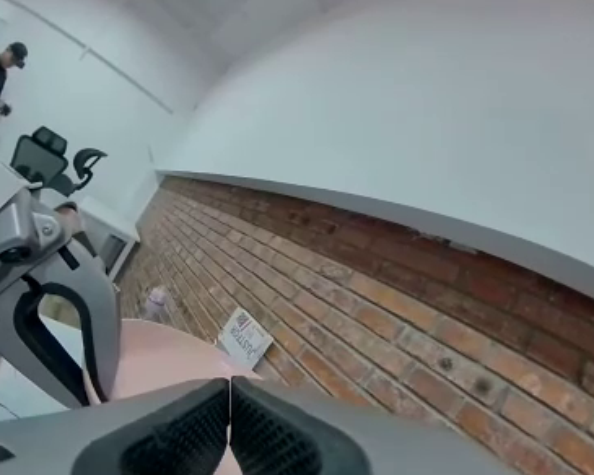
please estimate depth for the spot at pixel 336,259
30.2 inches
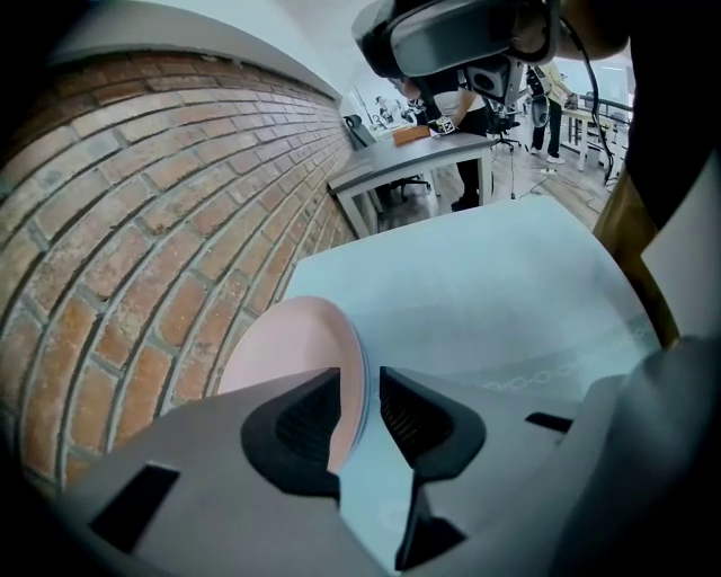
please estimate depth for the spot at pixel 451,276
8.8 inches
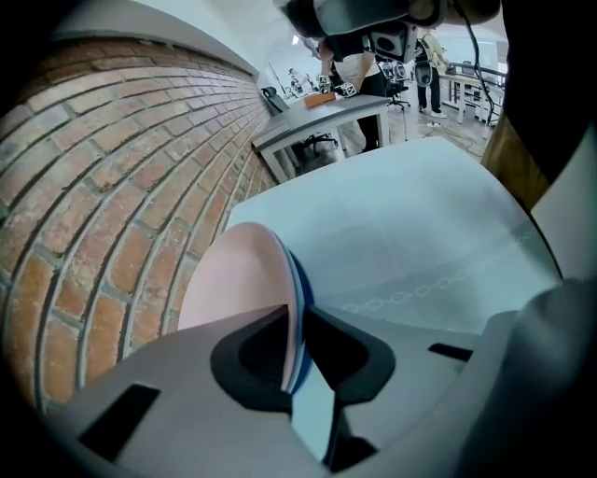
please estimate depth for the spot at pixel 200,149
14.0 inches
